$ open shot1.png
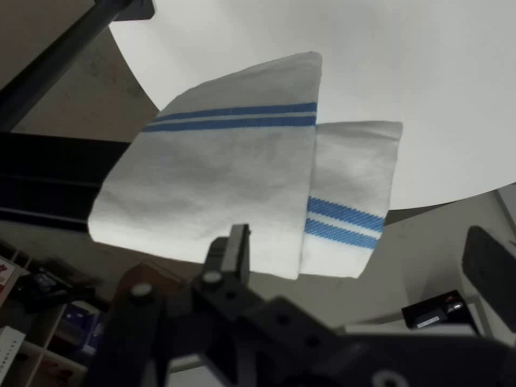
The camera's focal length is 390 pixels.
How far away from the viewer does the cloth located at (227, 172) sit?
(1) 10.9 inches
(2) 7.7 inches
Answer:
1
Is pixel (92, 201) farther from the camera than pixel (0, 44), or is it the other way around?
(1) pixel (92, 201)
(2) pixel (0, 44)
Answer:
2
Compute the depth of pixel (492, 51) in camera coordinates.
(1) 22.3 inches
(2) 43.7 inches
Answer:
1
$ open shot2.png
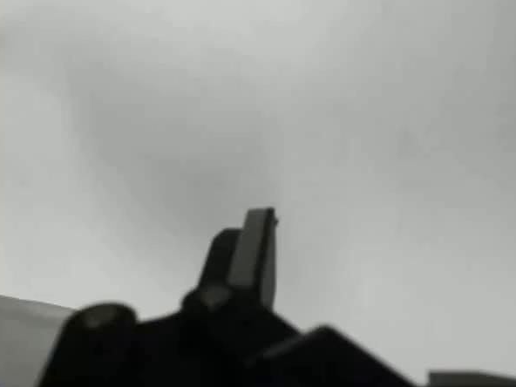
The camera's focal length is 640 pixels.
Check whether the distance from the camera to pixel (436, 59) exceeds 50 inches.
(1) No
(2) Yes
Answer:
1
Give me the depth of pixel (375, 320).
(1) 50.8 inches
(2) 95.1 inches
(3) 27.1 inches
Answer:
3
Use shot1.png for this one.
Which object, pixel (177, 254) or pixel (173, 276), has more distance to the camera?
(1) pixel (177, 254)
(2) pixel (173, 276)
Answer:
2
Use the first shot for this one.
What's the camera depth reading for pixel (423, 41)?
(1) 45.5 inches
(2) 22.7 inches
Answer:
2
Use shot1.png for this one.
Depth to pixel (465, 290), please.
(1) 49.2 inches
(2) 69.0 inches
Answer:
1
